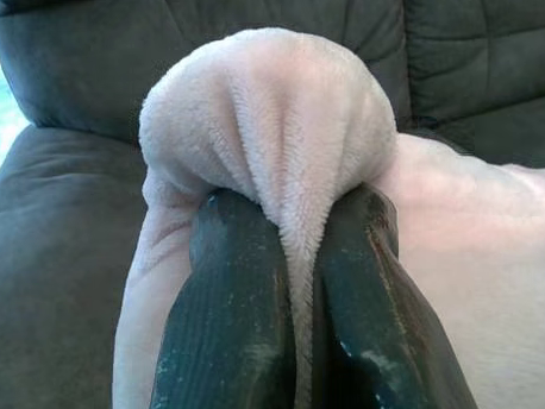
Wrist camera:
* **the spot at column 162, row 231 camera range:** 11.0 centimetres
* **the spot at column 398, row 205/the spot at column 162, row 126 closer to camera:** the spot at column 162, row 126
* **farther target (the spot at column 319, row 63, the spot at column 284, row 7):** the spot at column 284, row 7
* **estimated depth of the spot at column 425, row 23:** 85.6 centimetres
